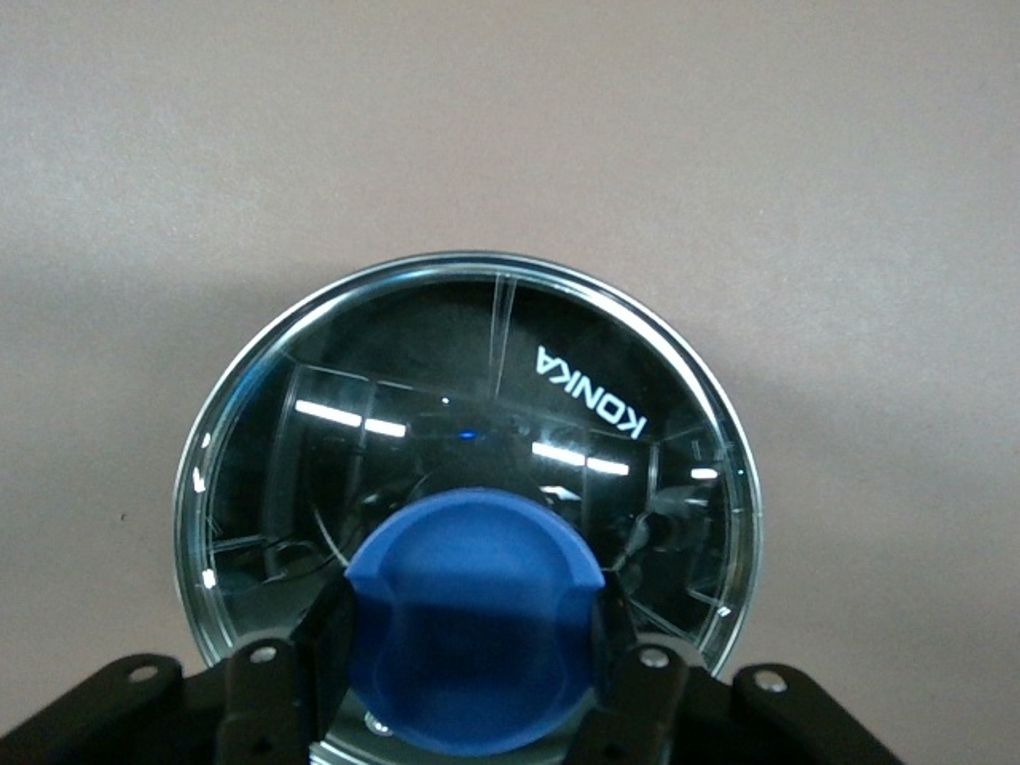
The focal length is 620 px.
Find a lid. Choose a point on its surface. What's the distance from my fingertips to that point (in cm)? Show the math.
Where the fingertips would meet: pixel (476, 622), depth ≈ 16.4 cm
Lid: pixel (434, 375), depth ≈ 18.4 cm
Ahead = object depth − fingertip depth = 18.4 − 16.4 = 2.0 cm
Right of the fingertips ≈ -1.4 cm
Down from the fingertips ≈ -6.6 cm
Total distance = √(ahead² + right² + down²) = √(2.0² + (-1.4)² + (-6.6)²) = 7.0 cm
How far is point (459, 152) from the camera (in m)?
0.246
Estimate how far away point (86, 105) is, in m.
0.238
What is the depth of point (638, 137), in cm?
24.8
